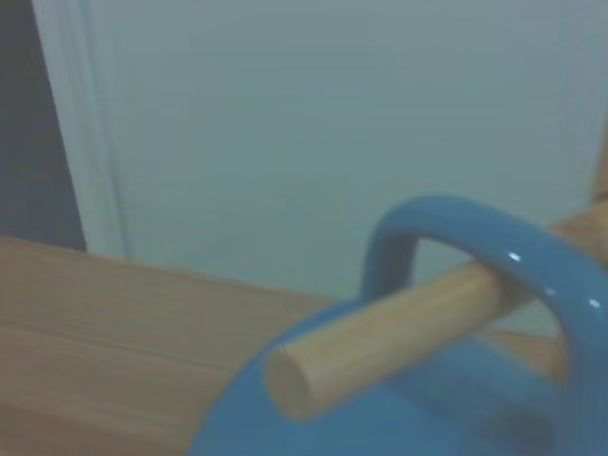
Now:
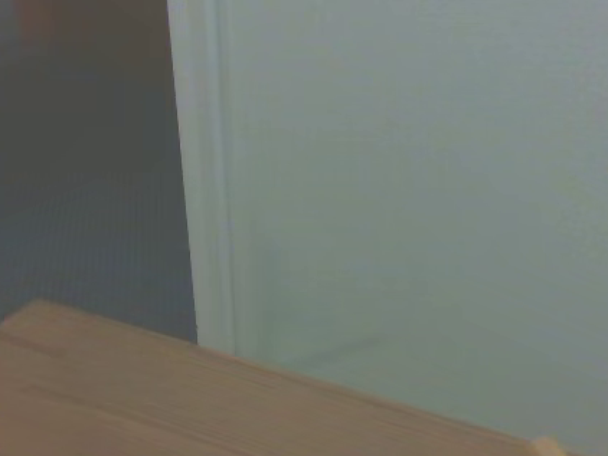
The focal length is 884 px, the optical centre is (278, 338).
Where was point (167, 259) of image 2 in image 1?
[49, 182]
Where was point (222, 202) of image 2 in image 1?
[95, 110]
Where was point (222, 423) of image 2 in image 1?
[116, 324]
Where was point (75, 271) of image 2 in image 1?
out of view
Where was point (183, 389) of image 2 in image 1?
[73, 295]
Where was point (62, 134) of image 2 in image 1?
out of view
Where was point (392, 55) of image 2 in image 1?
out of view
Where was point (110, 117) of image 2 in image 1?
out of view
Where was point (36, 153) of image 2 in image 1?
out of view
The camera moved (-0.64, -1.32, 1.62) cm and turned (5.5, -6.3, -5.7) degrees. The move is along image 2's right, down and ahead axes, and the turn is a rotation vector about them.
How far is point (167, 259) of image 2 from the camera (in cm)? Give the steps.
In image 1: (49, 182)
Lens distortion: small
Without the rotation = (49, 182) rotated by (-5.5, 6.3, 5.7) degrees = (164, 254)
Parallax in y = 254 - 259 = -5 px, too small to triangulate
Depth by eye ≈ 194.9 cm
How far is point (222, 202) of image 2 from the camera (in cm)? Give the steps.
In image 1: (95, 110)
Lens distortion: small
Without the rotation = (95, 110) rotated by (-5.5, 6.3, 5.7) degrees = (216, 190)
Parallax in y = 190 - 202 = -12 px
Pixels from centre = 190 - 338 = -148 px
Depth = (focal length × move down - pixels from centre × move ahead) / parallax = (884 × (-1.32) - (-148) × 1.62) / (-12) = (-1166.88 - (-239.76)) / (-12) = -927.12 / (-12) = 77.3 cm
